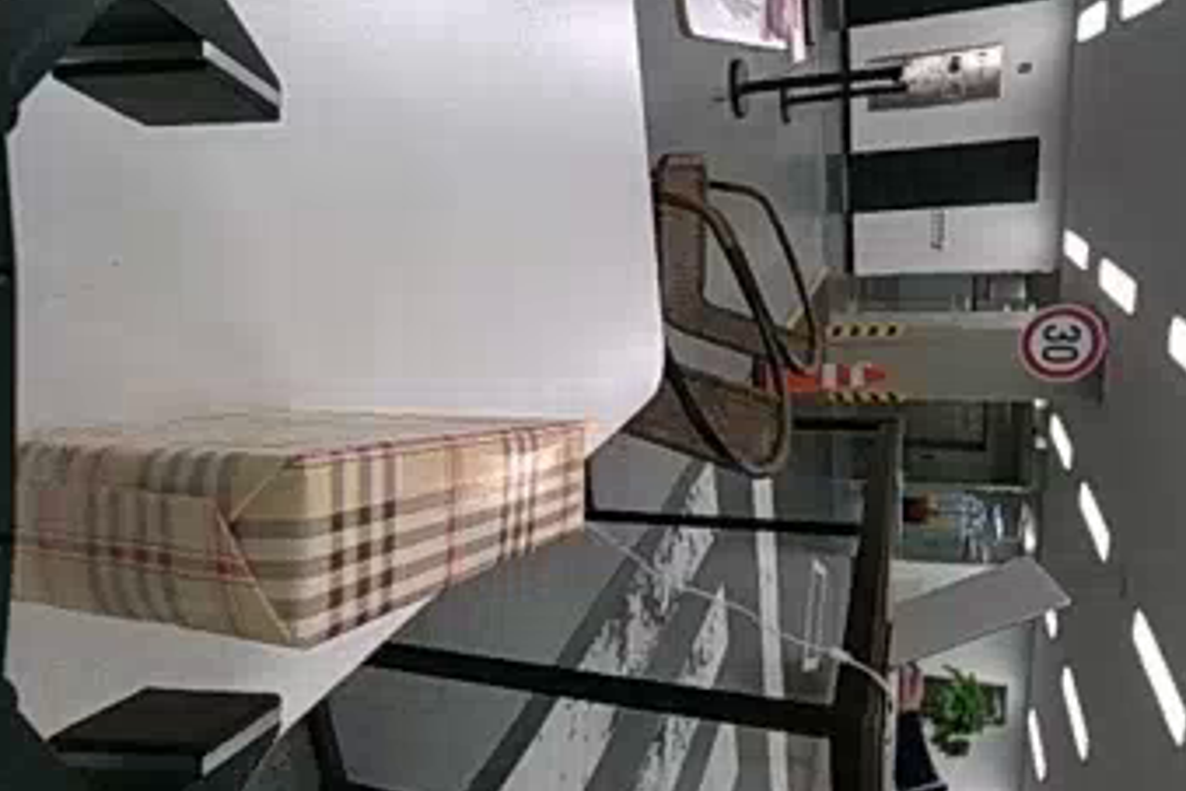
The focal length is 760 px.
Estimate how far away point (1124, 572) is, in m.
6.228
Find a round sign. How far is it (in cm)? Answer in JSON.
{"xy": [1065, 337], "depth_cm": 435.0}
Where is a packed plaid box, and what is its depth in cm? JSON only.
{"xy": [260, 526], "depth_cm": 11.7}
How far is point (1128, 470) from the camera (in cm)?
620.3
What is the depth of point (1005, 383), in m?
7.612
